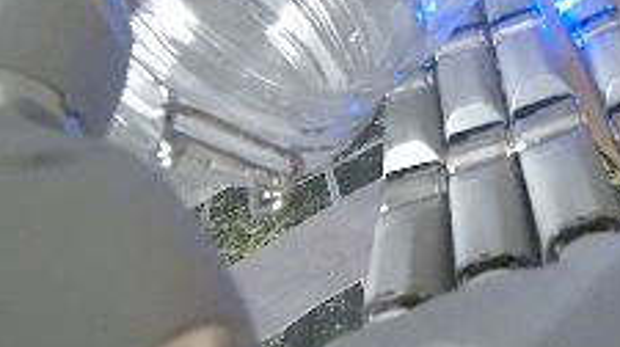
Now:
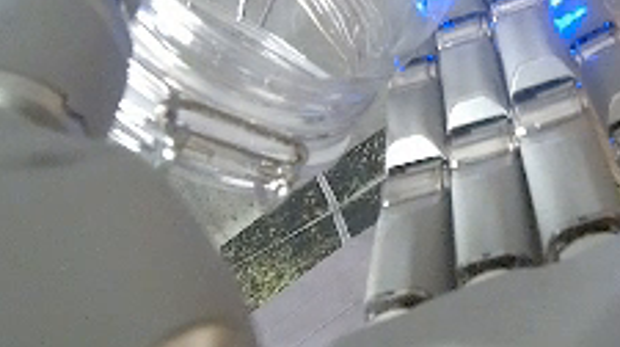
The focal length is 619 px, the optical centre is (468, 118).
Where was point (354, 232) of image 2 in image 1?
[347, 191]
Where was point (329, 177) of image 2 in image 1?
hidden
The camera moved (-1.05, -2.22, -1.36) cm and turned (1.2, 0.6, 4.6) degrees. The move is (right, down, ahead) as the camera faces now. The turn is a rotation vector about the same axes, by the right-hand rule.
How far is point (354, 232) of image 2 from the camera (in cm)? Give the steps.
Same point in image 1: (347, 191)
Lens distortion: small, but non-square pixels can throw off triangulation
Depth ≈ 86.1 cm
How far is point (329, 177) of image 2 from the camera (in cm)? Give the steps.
Same point in image 1: hidden, so can't triangulate
Depth ≈ 102.1 cm
